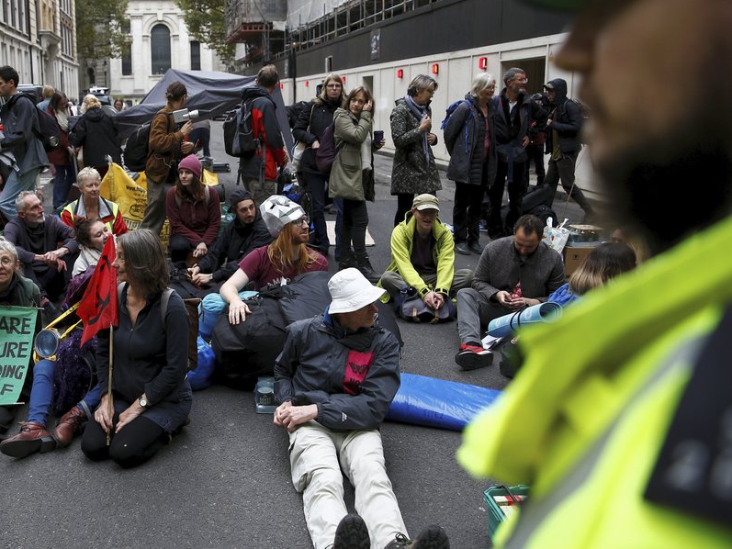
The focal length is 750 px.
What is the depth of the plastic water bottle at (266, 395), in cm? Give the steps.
Endpoints: (262, 376), (266, 414)
Real size ≈ 24.7 cm
Size in pixels = √((266 - 262)² + (414 - 376)²) = 38 px
Depth = focal length × real size / size in pixels = 750 × 24.7 / 38 = 487.5 cm
